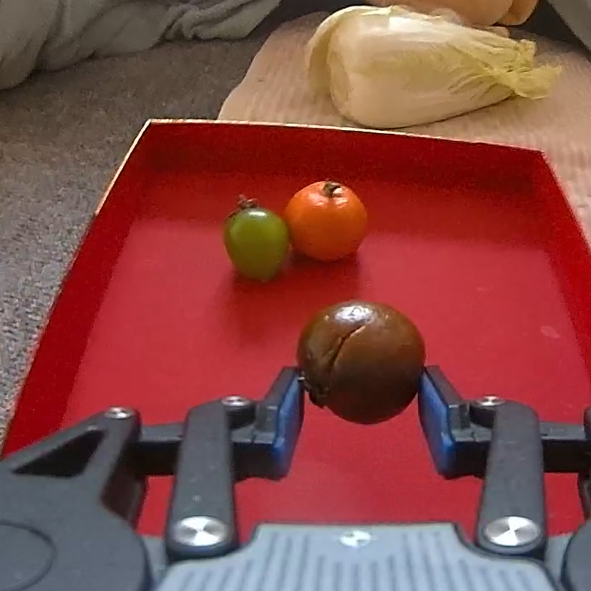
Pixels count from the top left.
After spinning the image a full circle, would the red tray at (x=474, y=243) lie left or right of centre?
Right.
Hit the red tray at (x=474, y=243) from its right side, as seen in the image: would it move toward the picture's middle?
Yes.
